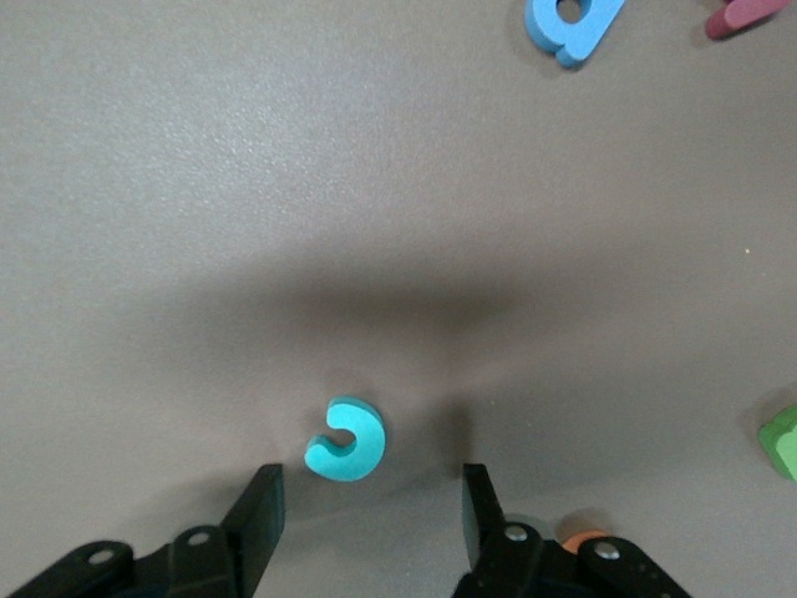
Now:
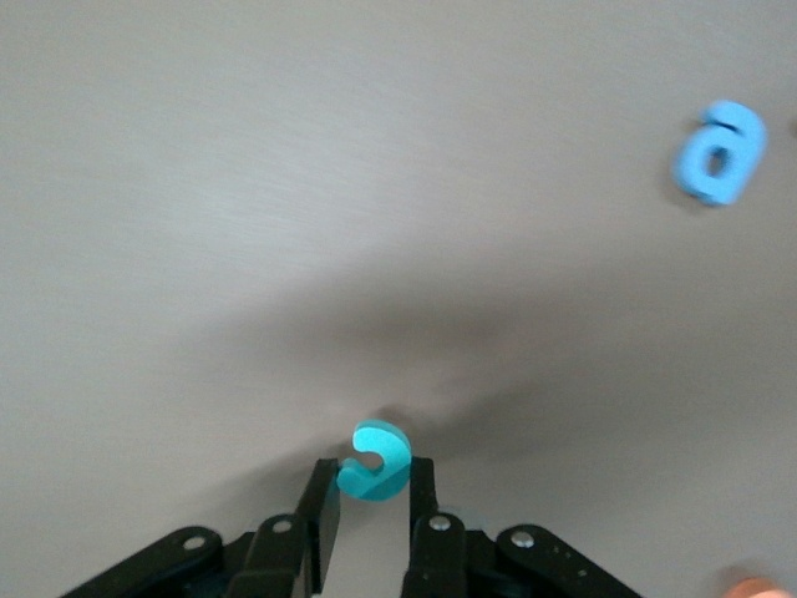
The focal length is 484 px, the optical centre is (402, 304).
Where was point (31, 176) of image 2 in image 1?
out of view
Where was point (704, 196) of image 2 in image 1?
[562, 52]
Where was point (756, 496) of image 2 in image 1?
[603, 436]
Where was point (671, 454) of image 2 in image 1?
[506, 379]
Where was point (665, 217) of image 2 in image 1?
[511, 77]
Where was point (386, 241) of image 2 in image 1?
[137, 69]
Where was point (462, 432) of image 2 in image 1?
[239, 334]
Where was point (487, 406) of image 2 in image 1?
[272, 302]
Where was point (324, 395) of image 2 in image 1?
[52, 271]
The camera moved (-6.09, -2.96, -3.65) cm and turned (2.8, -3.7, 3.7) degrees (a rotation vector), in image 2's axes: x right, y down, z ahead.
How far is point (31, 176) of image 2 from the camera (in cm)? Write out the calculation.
In image 1: out of view, so can't triangulate
Depth ≈ 16.2 cm
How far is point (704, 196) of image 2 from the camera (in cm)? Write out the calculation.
In image 1: (562, 52)
Lens distortion: small
With the camera's turn undone = (562, 52) rotated by (-2.8, 3.7, -3.7) degrees = (577, 65)
Parallax in y = 65 - 196 = -131 px
Pixels from centre = 65 - 304 = -239 px
Depth = (focal length * move down - pixels from centre * move ahead) / parallax = (484 * (-2.96) - (-239) * (-3.65)) / (-131) = (-1432.64 - 872.35) / (-131) = -2304.99 / (-131) = 17.6 cm
